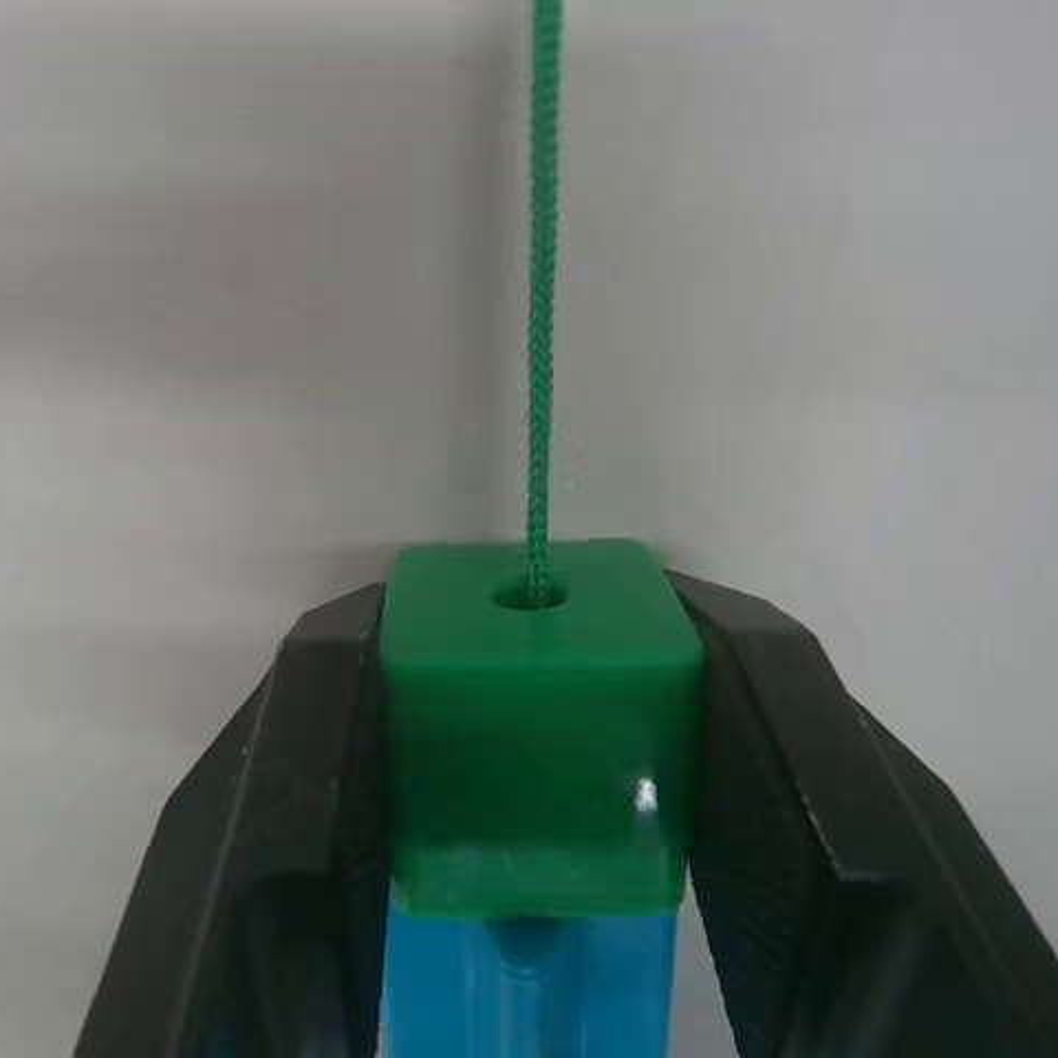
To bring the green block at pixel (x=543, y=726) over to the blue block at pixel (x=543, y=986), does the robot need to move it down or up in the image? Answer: Down
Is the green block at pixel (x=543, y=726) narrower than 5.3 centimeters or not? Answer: Yes
